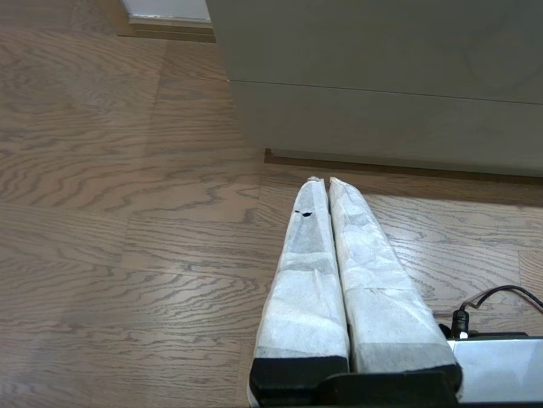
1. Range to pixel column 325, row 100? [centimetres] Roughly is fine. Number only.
67
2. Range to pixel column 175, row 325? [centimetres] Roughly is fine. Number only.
88
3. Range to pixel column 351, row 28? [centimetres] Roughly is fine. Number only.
50
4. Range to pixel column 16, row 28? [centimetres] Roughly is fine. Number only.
115
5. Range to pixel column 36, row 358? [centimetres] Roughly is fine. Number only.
88
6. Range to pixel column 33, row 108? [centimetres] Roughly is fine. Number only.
106
